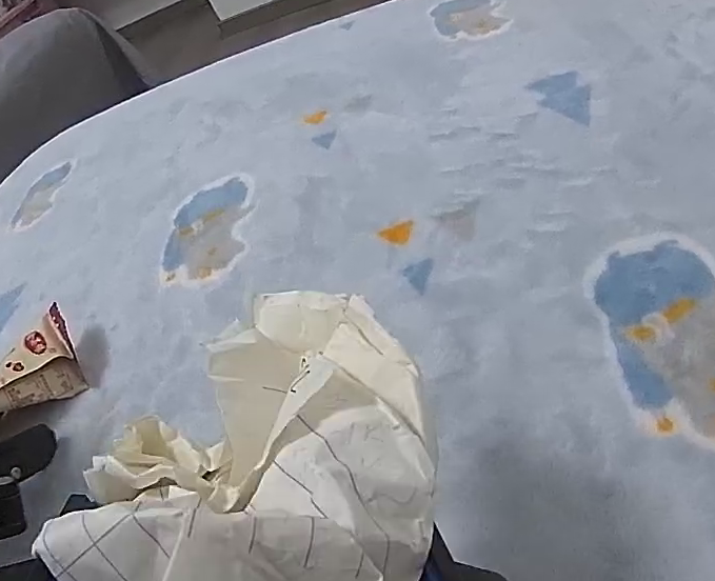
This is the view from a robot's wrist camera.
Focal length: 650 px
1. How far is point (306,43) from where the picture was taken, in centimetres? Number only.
47.6
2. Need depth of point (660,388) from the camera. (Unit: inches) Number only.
7.2
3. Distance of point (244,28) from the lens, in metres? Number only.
2.026
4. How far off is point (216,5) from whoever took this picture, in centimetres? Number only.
198.9
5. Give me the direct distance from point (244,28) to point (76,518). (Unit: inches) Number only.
85.3
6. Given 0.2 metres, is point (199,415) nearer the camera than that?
Nope
